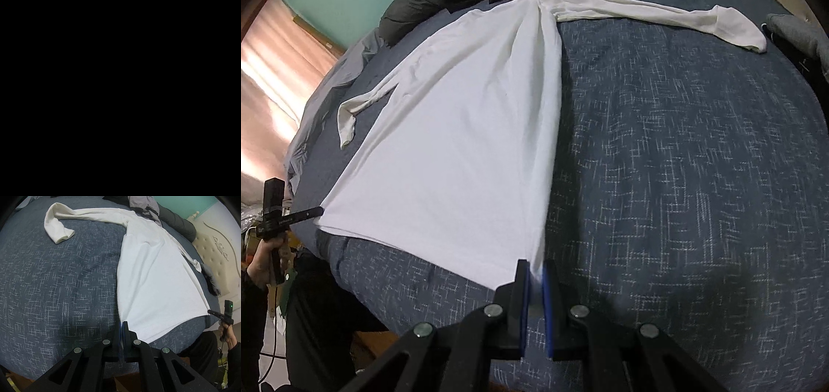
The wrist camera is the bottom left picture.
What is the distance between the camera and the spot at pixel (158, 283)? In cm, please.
22.2 cm

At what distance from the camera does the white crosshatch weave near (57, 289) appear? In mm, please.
128 mm

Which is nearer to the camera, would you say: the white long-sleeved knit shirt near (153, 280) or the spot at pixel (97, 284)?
The spot at pixel (97, 284)

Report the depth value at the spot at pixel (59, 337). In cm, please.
10.9 cm

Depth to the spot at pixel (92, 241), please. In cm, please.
19.6 cm

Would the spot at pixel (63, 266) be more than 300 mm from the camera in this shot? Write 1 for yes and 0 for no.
0

